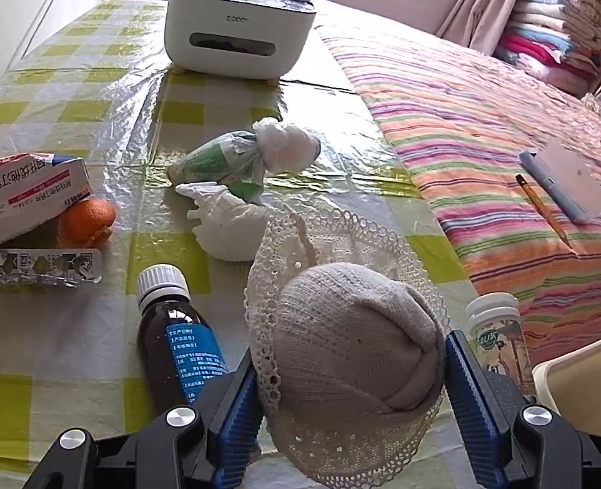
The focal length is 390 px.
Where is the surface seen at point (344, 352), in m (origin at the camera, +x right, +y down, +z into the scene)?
(0.011, 0.028, 0.096)

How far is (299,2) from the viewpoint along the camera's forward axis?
0.469 meters

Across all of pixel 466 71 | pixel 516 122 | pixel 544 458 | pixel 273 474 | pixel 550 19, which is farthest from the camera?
pixel 550 19

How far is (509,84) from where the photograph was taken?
1105 mm

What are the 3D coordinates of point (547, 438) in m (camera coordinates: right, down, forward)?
(0.048, 0.039, 0.058)

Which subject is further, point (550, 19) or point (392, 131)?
point (550, 19)

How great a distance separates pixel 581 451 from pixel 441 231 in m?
0.320

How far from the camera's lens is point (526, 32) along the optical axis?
2084 millimetres

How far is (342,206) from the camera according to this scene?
0.344m

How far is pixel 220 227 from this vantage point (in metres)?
0.244

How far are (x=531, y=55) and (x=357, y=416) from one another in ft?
9.304

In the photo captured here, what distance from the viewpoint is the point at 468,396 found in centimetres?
8.1

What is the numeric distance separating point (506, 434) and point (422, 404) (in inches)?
1.38

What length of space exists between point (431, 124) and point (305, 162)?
1.095ft

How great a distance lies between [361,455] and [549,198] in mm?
512

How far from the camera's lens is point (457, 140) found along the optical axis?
52.1 cm

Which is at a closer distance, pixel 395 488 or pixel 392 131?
pixel 395 488

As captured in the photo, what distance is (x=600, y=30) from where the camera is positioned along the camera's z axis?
1773mm

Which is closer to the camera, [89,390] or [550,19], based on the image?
[89,390]

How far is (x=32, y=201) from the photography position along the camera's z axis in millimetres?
217

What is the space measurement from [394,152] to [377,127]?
0.062 metres

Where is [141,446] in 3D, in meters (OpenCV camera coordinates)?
(-0.034, 0.041, 0.066)

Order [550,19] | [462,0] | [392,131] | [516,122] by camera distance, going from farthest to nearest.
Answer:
[462,0] → [550,19] → [516,122] → [392,131]
